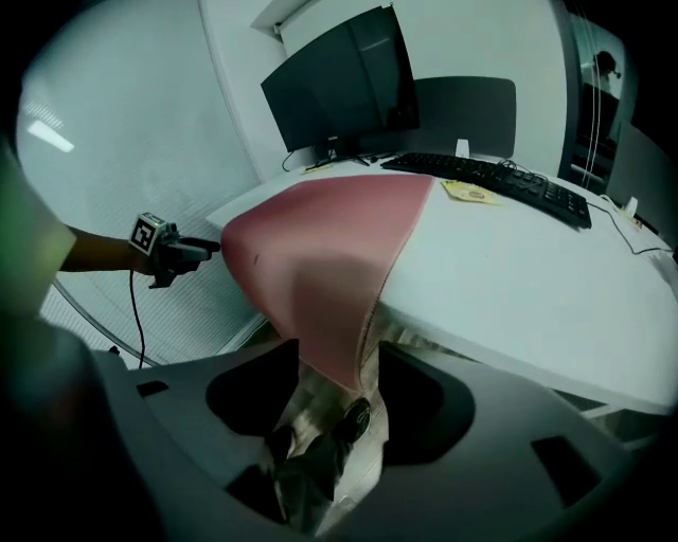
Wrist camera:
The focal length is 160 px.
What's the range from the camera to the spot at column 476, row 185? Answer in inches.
approximately 7.9 in
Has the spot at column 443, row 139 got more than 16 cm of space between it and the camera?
yes
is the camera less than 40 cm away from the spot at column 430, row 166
yes
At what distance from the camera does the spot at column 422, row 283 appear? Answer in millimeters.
approximately 114 mm
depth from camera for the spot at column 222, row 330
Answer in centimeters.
approximately 86.3 cm
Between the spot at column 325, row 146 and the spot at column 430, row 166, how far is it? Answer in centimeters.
approximately 57.4 cm
